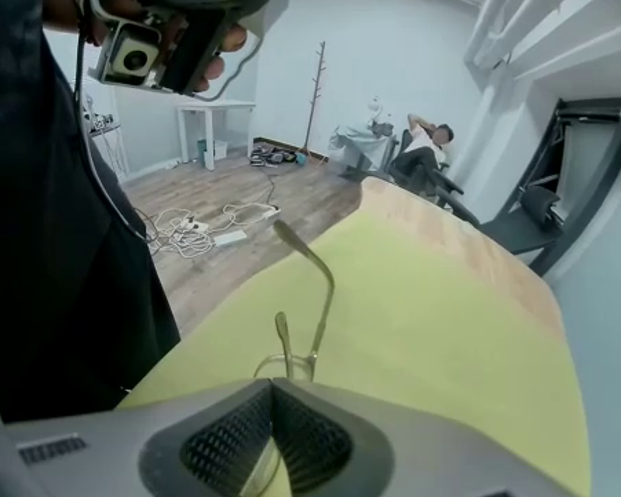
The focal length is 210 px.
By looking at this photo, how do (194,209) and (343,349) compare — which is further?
(194,209)

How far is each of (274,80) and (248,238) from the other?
2.609m

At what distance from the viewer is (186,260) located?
3.749ft

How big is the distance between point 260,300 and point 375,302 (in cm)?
15.0

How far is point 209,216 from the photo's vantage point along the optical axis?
1520 millimetres

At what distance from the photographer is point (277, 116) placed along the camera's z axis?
2.847 m

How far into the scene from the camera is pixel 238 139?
109.21 inches

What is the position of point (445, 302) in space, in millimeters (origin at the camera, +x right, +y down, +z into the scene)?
(220, 80, 309)

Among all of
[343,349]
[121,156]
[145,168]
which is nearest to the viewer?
[343,349]

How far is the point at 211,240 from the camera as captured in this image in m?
1.328

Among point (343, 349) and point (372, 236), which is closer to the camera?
point (343, 349)

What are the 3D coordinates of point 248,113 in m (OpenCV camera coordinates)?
(-0.806, -1.956, 2.657)

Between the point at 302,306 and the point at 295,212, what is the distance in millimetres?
1674

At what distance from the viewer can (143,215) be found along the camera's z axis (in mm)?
1349

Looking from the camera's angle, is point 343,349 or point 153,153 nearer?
point 343,349

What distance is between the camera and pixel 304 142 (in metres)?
2.917

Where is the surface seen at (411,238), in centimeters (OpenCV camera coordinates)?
(21.1, -2.3, 43.1)

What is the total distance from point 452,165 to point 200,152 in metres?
2.886

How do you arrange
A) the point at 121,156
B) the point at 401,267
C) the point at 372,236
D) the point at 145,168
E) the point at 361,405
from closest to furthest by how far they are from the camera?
the point at 361,405
the point at 401,267
the point at 372,236
the point at 121,156
the point at 145,168

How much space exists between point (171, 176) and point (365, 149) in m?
2.180

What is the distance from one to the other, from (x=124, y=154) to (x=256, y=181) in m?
1.465

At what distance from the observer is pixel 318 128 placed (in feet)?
9.013

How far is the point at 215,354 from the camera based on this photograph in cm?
16.6
